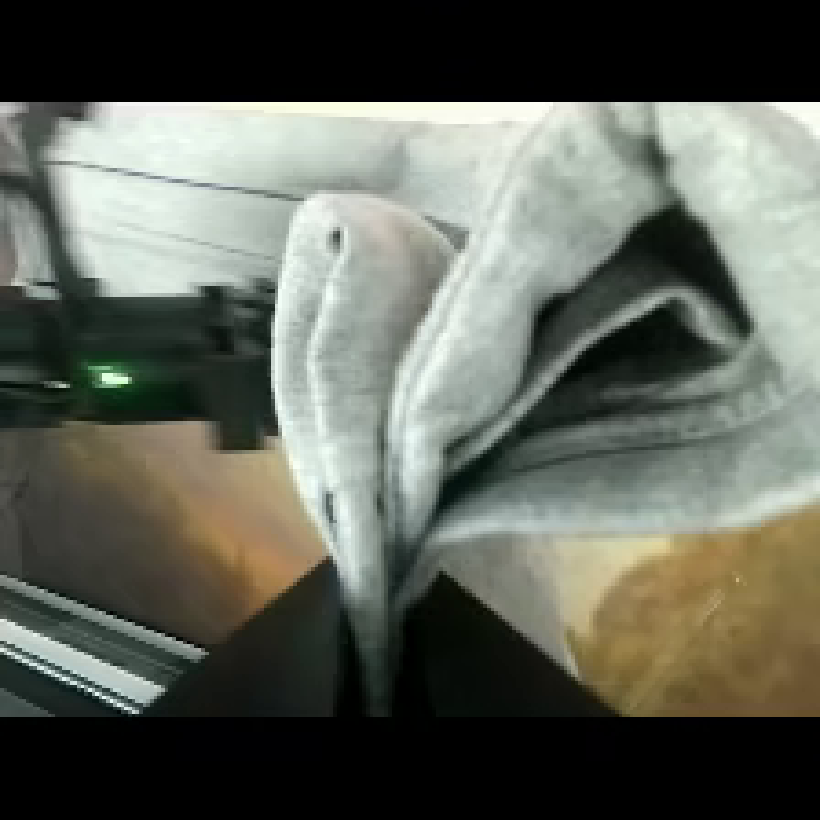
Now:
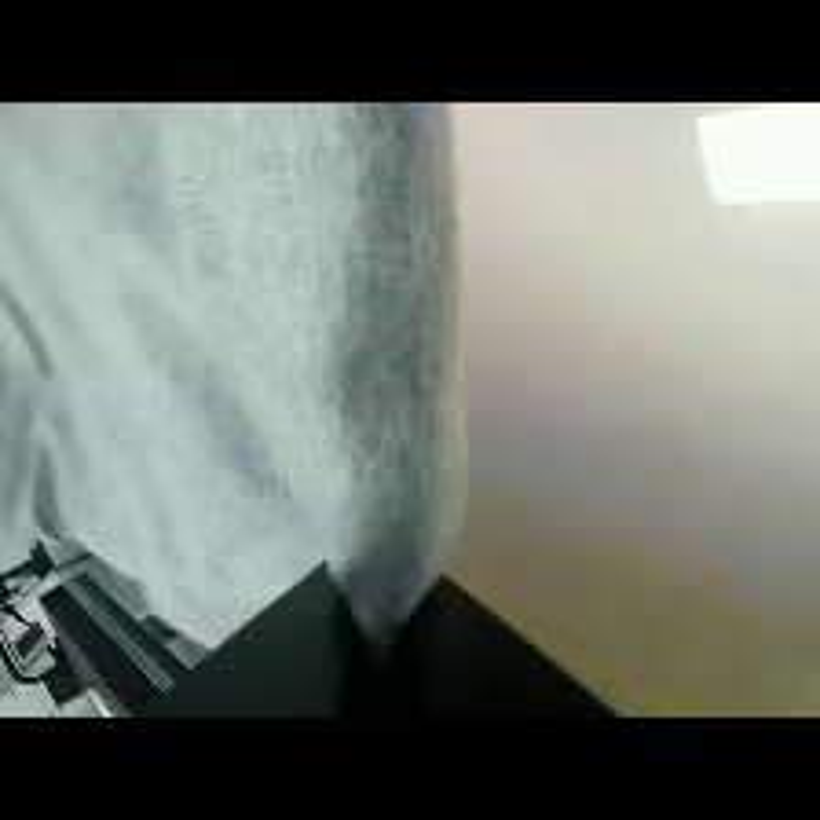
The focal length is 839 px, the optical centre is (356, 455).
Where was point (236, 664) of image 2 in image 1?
on the gripper
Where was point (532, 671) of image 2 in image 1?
on the gripper
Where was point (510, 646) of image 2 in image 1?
on the gripper
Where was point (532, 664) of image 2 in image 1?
on the gripper
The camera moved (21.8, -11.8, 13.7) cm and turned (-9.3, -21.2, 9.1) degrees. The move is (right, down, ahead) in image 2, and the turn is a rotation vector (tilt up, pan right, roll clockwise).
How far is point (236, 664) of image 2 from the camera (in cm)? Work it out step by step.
Match in image 1: it moves with the camera, so can't triangulate
Estimated depth ≈ 13.4 cm
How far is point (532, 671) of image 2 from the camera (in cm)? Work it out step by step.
Match in image 1: it moves with the camera, so can't triangulate
Estimated depth ≈ 13.0 cm
